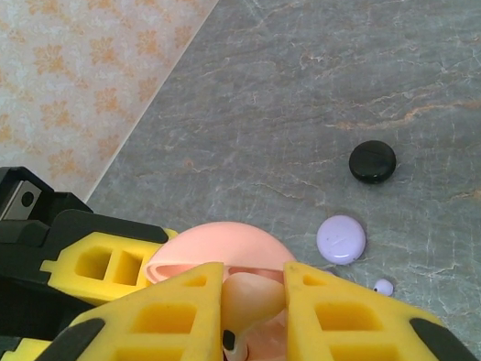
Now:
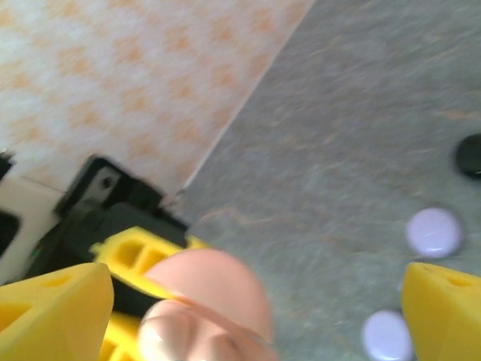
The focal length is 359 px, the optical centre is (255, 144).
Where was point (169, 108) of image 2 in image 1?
[43, 138]
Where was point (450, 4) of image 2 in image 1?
[328, 27]
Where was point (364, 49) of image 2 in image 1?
[255, 70]
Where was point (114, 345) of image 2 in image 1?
out of view
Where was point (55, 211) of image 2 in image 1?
moved
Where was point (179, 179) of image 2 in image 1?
hidden
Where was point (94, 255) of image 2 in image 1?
moved
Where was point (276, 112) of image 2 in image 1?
[170, 135]
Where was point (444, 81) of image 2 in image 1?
[332, 96]
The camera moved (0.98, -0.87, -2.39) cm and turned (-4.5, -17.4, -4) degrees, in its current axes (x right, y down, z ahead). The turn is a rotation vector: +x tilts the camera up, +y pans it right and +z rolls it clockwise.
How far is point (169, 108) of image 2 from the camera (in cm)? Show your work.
Same point in image 1: (43, 138)
Lens distortion: small
Without the rotation = (43, 138) rotated by (4.5, 17.4, 4) degrees = (172, 102)
Parallax in y = 102 − 108 = -6 px, too small to triangulate
Depth ≈ 73.0 cm
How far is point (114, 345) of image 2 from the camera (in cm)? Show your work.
Same point in image 1: out of view, so can't triangulate
Depth ≈ 12.7 cm
